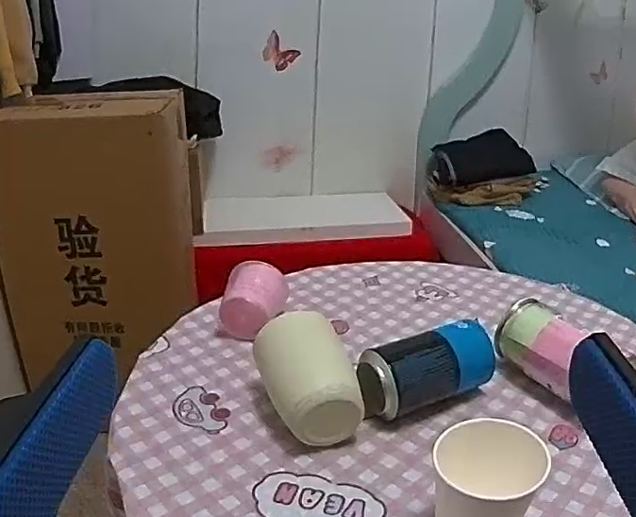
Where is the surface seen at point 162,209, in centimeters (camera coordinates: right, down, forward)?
(-33.5, -10.1, 122.0)

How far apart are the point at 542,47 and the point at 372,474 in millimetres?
1894

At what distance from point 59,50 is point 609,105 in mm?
2003

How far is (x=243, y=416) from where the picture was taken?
499 mm

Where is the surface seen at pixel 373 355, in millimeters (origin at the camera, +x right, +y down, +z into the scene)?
(46, 82, 483)

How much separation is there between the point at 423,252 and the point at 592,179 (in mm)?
717

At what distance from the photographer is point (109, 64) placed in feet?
5.63

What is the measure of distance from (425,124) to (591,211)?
0.65 metres

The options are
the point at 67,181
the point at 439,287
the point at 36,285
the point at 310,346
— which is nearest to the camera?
the point at 310,346

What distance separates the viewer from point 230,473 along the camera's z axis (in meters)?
0.43

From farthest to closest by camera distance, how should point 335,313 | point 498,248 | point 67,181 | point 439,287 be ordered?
point 498,248 → point 67,181 → point 439,287 → point 335,313

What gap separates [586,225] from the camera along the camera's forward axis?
5.393 feet

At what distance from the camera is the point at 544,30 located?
187.0 centimetres

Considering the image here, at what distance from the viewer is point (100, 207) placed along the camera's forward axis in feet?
3.90

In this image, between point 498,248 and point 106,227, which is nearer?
point 106,227

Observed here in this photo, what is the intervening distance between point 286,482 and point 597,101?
81.85 inches

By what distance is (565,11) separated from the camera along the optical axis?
184.8cm

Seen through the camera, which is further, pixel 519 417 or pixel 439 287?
pixel 439 287

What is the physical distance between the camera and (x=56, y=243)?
1.21 m

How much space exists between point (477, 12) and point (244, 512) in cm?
186.1

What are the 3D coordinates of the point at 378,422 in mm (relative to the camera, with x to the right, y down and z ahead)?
(52, 145, 495)

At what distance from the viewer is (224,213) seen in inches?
72.37

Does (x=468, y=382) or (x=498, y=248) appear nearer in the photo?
(x=468, y=382)
